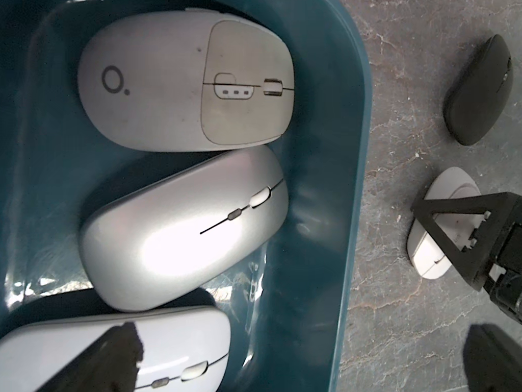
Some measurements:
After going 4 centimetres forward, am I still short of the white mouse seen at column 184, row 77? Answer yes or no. yes
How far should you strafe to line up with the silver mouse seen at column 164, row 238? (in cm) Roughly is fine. left by 6 centimetres
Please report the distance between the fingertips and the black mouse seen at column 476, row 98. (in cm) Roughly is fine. 29 centimetres
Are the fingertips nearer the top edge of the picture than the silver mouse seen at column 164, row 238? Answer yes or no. no
